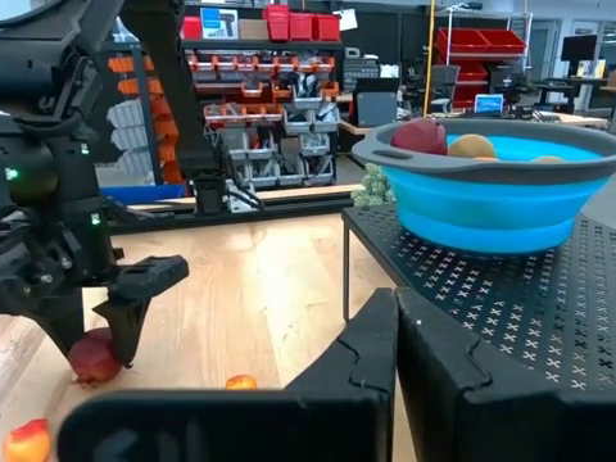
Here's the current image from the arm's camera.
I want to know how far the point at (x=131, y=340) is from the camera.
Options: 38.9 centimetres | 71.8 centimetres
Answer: 38.9 centimetres
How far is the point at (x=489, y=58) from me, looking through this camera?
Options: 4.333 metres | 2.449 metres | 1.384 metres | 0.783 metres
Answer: 4.333 metres
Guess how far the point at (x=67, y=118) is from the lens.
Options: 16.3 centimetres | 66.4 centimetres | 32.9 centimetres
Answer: 32.9 centimetres
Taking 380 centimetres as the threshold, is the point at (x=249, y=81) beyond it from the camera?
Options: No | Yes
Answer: No
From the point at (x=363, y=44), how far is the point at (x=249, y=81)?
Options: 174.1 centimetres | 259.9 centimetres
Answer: 259.9 centimetres
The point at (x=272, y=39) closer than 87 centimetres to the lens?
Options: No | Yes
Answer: No
